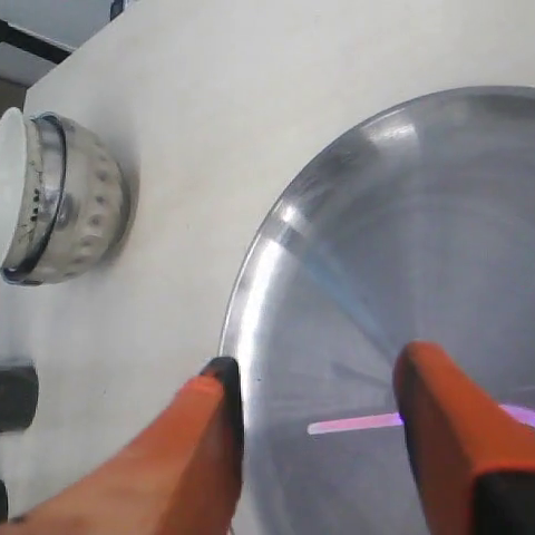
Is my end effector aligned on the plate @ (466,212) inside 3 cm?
no
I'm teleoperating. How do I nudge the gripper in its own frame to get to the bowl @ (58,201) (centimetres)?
left: 18.2 cm, down: 3.4 cm, forward: 27.9 cm
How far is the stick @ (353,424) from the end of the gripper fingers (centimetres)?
14.8 cm
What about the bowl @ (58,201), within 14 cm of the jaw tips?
no
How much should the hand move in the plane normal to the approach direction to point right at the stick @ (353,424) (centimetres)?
right: 1.7 cm, down: 9.6 cm
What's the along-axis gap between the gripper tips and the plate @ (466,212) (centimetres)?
12.3 cm
